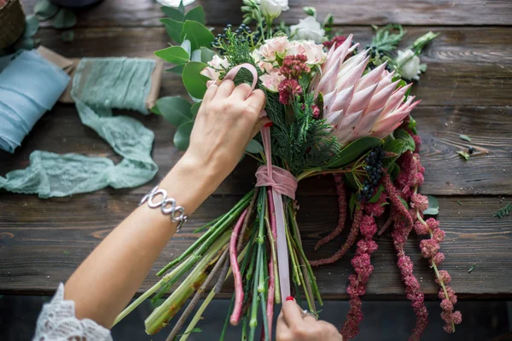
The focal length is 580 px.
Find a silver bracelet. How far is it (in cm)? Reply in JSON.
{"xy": [165, 207], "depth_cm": 58.8}
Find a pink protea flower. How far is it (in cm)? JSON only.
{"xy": [360, 95], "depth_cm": 61.3}
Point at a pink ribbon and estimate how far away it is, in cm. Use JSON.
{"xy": [277, 186], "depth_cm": 70.3}
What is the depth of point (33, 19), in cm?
87.5
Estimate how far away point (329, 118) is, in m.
0.62
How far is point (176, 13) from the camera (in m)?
0.79
